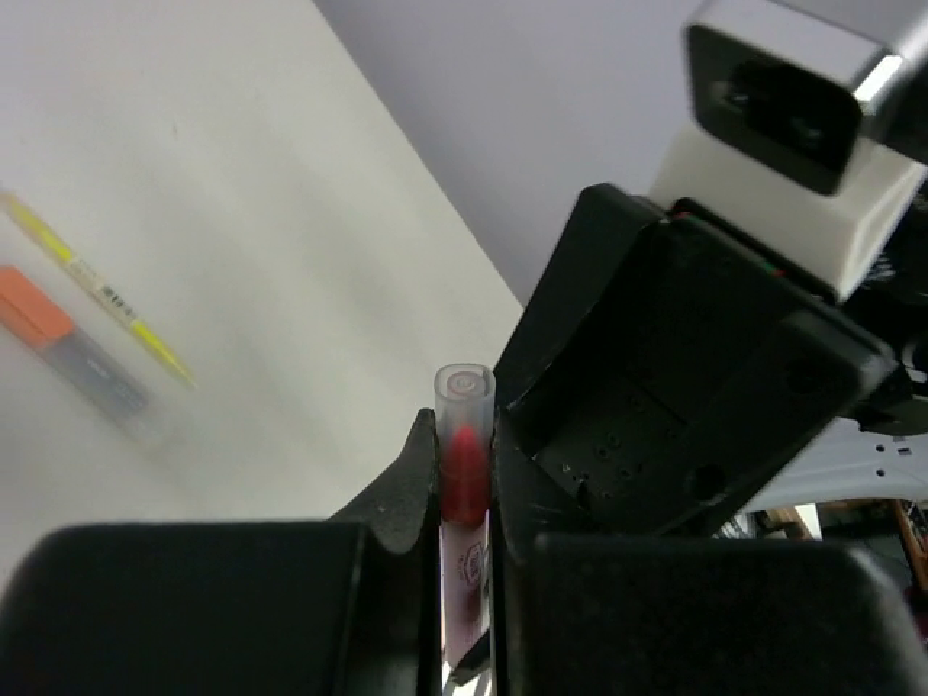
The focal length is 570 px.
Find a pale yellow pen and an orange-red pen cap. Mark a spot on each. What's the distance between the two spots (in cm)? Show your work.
Pale yellow pen: pixel (21, 213), depth ≈ 31.3 cm
Orange-red pen cap: pixel (31, 315), depth ≈ 28.6 cm
Offset across the image ≈ 6.4 cm
Depth offset = 31.3 - 28.6 = 2.7 cm
Distance = sqrt(offset across the image^2 + depth offset^2) = sqrt(6.4^2 + 2.7^2) = 6.9 cm
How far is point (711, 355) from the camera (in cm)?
14.9
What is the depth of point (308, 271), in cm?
46.6
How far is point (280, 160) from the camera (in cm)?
48.8
